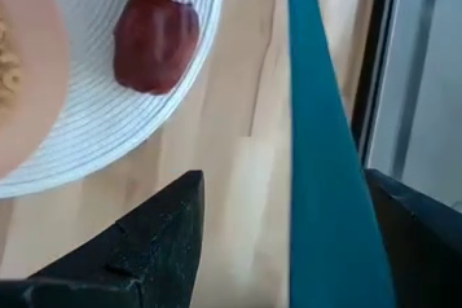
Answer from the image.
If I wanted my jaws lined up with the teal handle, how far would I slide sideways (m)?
Right: 0.006 meters.

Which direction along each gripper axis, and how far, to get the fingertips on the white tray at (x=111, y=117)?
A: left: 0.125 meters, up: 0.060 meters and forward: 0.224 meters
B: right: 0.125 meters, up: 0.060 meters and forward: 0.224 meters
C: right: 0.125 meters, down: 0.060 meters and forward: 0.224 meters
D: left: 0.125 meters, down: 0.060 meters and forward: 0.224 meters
D

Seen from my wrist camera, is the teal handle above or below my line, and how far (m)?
Down: 0.003 meters.

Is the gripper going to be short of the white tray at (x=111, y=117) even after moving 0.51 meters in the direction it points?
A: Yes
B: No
B

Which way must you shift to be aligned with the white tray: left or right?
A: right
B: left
B

